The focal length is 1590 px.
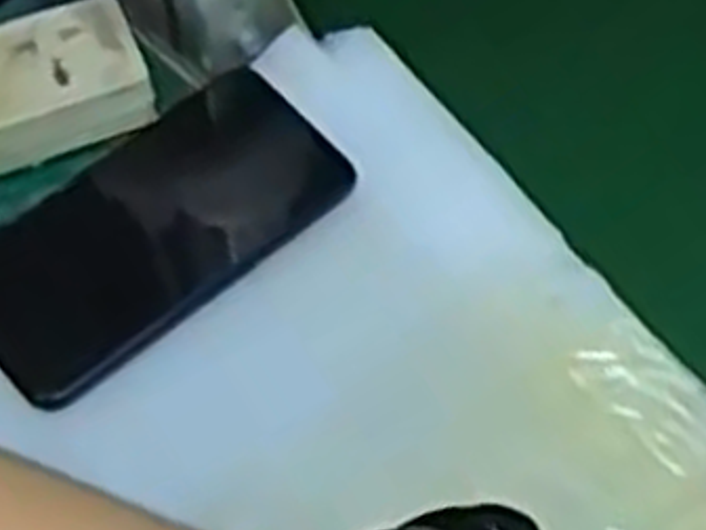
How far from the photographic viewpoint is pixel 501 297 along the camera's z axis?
0.606 meters

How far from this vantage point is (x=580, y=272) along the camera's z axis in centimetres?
60.9

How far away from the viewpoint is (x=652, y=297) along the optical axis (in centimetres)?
77.7

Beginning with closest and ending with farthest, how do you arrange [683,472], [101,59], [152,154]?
[683,472], [101,59], [152,154]

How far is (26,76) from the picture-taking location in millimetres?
659

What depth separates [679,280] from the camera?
0.774m

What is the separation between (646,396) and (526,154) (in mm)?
202

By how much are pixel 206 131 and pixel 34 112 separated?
10.5 centimetres

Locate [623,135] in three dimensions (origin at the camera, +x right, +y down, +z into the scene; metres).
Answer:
(0.129, -0.061, 0.763)

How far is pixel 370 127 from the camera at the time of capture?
2.119 feet

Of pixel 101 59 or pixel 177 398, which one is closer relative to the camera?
pixel 177 398

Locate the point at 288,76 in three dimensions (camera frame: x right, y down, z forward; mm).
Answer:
(-26, -77, 663)

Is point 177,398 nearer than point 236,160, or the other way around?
point 177,398

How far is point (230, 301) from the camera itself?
2.013 feet

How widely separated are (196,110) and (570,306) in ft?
0.695

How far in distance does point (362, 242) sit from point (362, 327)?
0.118 feet

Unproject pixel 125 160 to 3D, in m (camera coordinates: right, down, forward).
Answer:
(-0.105, -0.048, 0.735)

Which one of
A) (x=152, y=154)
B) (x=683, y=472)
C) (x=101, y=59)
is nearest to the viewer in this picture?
(x=683, y=472)

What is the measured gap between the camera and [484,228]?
618 mm

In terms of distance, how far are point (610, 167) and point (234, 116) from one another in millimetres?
182

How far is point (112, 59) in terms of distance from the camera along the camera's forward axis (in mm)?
660

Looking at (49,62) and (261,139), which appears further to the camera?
(261,139)

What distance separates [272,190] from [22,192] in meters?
0.132
